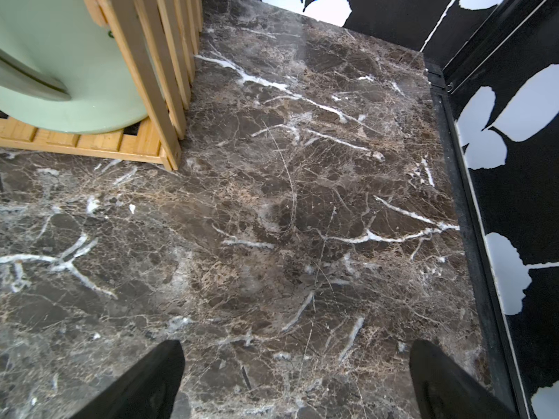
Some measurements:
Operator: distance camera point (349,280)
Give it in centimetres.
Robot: Approx. 23.1 centimeters
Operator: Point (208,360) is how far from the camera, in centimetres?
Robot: Approx. 18.8 centimeters
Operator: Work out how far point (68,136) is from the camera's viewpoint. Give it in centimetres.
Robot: Approx. 20.8 centimeters
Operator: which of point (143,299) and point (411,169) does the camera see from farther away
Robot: Point (411,169)
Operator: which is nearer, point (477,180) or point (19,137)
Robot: Point (19,137)
